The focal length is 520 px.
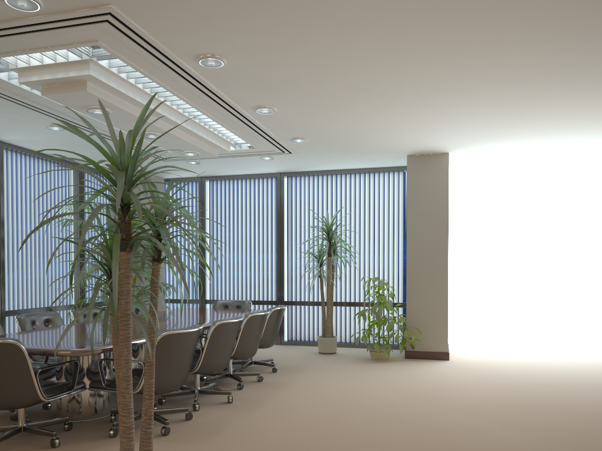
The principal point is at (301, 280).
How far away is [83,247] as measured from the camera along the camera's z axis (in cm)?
210

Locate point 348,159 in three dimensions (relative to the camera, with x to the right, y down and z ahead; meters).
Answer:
(0.74, -1.88, 8.02)

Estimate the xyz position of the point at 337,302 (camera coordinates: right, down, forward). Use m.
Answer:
(0.63, 0.37, 8.92)

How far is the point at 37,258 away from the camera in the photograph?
767 cm

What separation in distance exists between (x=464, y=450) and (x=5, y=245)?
6.41 metres

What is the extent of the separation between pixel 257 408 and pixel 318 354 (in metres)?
3.19

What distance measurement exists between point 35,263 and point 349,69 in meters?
5.65

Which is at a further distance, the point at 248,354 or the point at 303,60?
the point at 248,354

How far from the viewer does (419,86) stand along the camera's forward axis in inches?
189

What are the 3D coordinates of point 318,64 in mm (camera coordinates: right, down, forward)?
(144, -1795, 4298)

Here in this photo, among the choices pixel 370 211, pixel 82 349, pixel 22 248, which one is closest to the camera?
pixel 82 349

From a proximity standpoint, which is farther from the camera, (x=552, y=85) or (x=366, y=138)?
(x=366, y=138)

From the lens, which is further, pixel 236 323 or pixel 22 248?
pixel 22 248

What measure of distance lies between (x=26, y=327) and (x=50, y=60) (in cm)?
273

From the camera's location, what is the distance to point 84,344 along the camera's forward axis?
13.4 feet

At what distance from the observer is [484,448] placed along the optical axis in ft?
12.7

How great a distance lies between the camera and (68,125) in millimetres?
1827

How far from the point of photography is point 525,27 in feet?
12.0

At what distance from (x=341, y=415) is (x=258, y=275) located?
500cm

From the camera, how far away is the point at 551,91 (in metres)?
4.97

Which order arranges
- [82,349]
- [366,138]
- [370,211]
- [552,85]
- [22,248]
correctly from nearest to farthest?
1. [82,349]
2. [552,85]
3. [366,138]
4. [22,248]
5. [370,211]

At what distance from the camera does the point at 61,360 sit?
15.1 ft

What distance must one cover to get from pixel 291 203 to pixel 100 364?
561 cm
